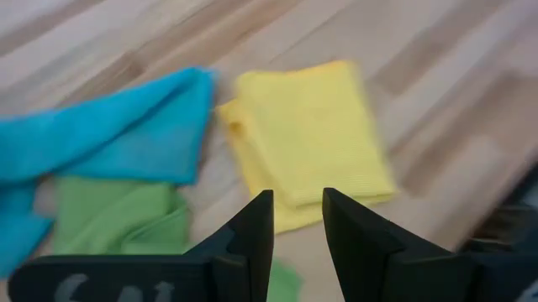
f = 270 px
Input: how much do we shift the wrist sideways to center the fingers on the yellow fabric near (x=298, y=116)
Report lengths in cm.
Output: About 1.6 centimetres to the right, I think.
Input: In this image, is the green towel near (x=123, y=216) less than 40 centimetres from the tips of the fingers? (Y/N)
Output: Y
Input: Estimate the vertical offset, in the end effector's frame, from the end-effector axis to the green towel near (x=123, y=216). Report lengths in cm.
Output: It's 8.1 centimetres down in the gripper's frame.
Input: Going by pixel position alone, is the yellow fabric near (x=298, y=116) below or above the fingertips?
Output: The yellow fabric near (x=298, y=116) appears above the fingertips in the shot.
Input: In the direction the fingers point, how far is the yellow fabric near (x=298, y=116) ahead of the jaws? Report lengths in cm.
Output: Approximately 18.0 centimetres.
